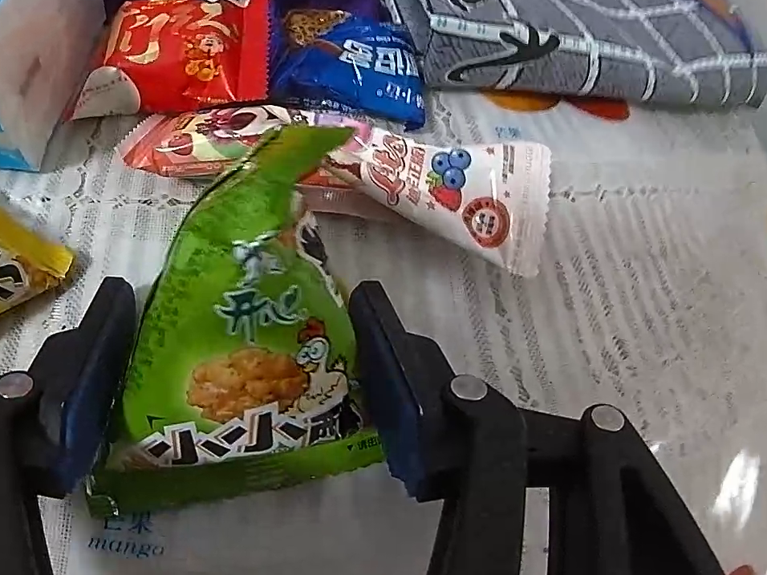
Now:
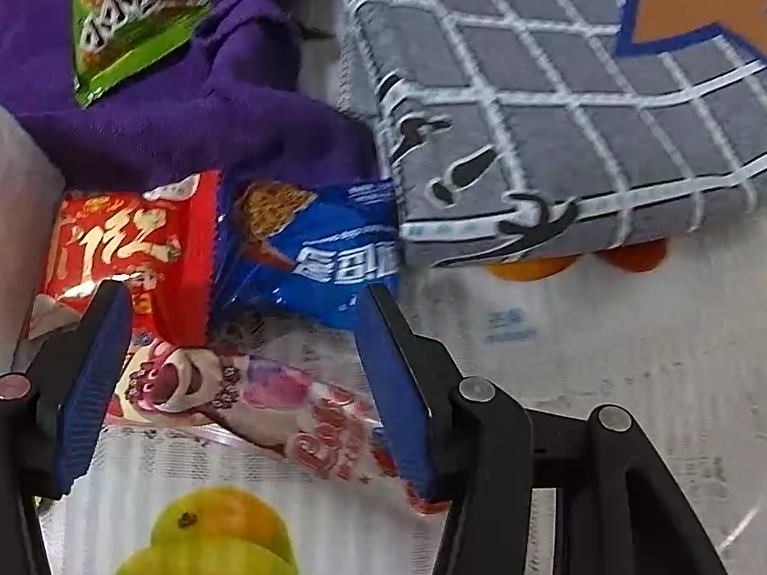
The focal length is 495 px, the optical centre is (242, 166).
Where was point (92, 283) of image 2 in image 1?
[159, 50]
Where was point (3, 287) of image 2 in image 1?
[56, 67]
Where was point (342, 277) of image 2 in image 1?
[380, 66]
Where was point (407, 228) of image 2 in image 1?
[434, 20]
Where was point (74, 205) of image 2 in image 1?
[137, 3]
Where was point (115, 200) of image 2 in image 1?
out of view
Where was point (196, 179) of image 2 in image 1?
out of view
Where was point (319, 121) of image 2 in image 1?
out of view
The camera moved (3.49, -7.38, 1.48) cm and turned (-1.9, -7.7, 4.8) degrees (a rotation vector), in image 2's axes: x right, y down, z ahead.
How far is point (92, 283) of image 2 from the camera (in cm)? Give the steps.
Match in image 1: (159, 50)
Lens distortion: too large to triangulate
Depth by eye ≈ 13.6 cm
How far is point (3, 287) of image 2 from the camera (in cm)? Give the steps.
Match in image 1: (56, 67)
Lens distortion: too large to triangulate
Depth by eye ≈ 14.6 cm
